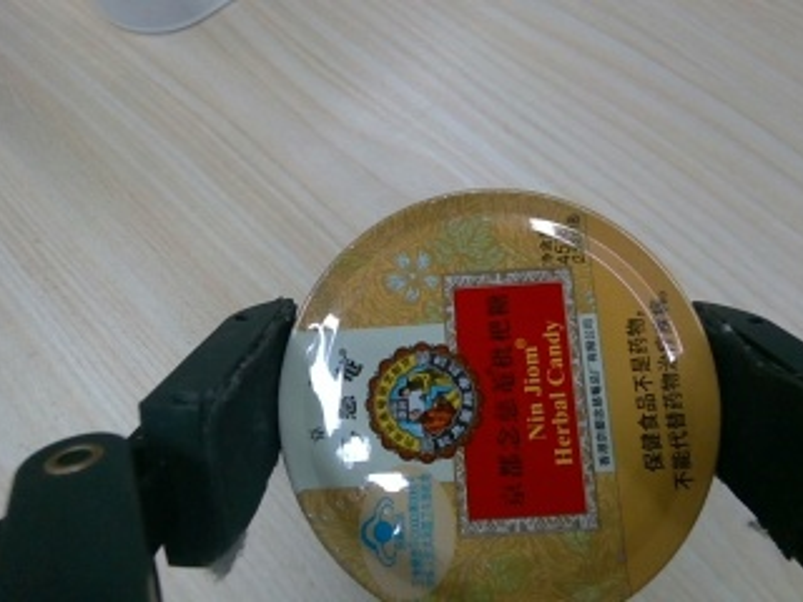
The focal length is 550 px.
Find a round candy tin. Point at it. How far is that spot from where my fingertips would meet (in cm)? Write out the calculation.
Where the fingertips would meet: at (483, 332), depth: about 11.2 cm
Round candy tin: at (498, 407), depth: about 7.4 cm
Forward = object depth - fingertip depth = 7.4 - 11.2 = -3.8 cm
Right of the fingertips: about -0.1 cm
Down from the fingertips: about 0.8 cm
Total distance = sqrt(forward^2 + right^2 + down^2) = sqrt((-3.8)^2 + (-0.1)^2 + 0.8^2) = 3.9 cm
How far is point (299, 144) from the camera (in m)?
0.193
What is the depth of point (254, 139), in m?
0.193
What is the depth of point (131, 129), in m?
0.193
